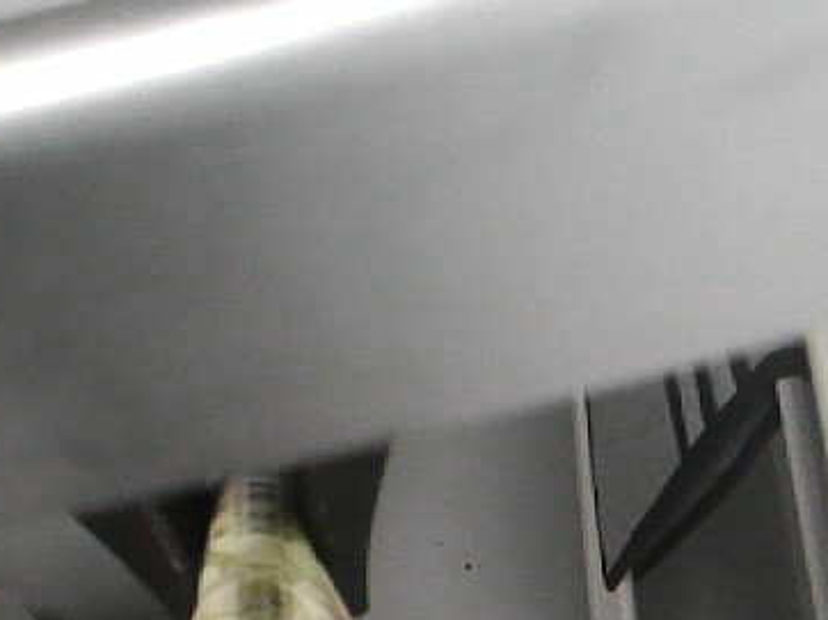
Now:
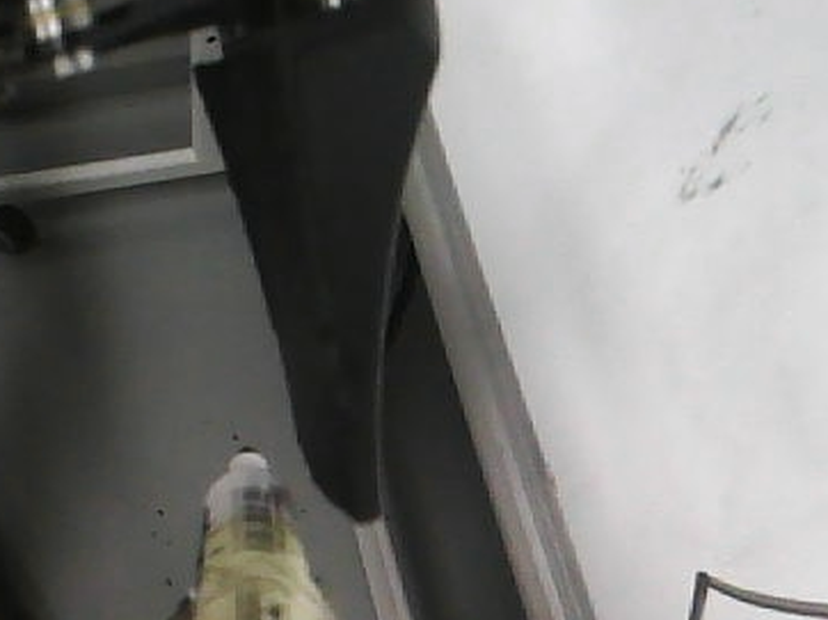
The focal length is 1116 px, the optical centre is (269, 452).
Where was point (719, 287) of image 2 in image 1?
out of view
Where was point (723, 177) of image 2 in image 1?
out of view
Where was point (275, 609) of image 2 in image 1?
moved
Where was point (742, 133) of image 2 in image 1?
out of view
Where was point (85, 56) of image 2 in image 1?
moved
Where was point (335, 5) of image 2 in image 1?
out of view
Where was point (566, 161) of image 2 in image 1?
out of view
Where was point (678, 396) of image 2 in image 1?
out of view
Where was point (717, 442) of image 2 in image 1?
out of view
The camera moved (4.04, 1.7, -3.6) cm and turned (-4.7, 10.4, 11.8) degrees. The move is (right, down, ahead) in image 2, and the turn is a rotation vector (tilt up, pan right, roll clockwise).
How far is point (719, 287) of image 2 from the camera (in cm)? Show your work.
Same point in image 1: out of view, so can't triangulate
Estimated depth ≈ 28.2 cm
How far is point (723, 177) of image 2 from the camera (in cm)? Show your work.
Same point in image 1: out of view, so can't triangulate
Estimated depth ≈ 28.2 cm
